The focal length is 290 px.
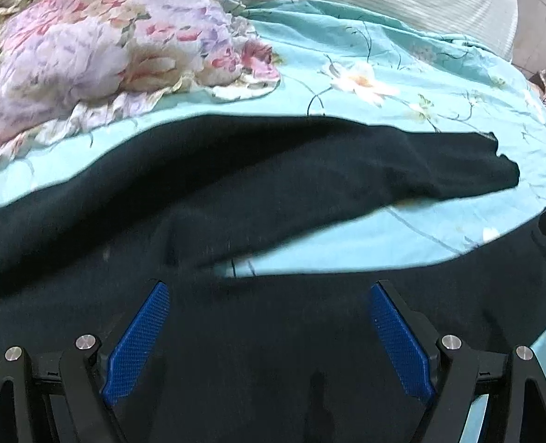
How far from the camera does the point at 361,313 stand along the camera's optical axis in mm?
188

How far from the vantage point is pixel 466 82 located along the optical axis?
45.2cm

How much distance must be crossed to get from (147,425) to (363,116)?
388mm

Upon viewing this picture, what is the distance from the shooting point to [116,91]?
0.312m

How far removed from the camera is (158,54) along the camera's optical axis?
30.7cm

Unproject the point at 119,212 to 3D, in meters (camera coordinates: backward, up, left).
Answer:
(-0.208, 0.006, 0.120)

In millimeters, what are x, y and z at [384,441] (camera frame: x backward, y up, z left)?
(-135, -139, -71)

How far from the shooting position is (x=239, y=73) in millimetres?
367

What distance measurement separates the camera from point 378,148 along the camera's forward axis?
0.282 metres

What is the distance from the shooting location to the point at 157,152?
21.0 centimetres

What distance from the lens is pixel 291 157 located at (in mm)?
272

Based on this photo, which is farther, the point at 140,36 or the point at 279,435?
the point at 140,36

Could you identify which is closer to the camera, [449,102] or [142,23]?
[142,23]

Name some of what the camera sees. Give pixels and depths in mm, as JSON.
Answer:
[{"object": "bed", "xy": [391, 46], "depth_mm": 448}, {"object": "pants", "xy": [191, 190], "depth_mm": 235}]

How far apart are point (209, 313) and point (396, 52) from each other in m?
0.540

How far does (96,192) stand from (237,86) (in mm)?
242

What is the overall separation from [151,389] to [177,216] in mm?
130

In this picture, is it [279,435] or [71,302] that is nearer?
[279,435]
